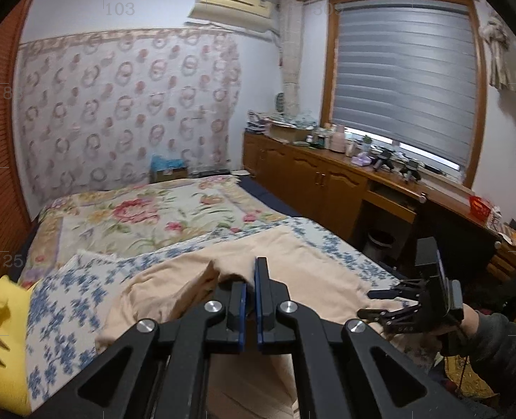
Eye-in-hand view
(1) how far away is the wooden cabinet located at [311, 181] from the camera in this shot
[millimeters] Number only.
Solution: 1704
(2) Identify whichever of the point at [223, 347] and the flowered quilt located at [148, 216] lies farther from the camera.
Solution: flowered quilt located at [148, 216]
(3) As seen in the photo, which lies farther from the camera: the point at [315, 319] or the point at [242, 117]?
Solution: point at [242, 117]
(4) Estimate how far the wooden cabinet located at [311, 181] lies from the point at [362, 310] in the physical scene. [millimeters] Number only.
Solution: 1480
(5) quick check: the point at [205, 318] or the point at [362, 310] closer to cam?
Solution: point at [205, 318]
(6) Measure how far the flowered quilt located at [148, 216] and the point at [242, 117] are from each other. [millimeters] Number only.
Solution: 1683
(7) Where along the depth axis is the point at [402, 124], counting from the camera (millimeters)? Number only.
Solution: 1384
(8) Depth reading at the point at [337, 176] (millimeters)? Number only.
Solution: 1506
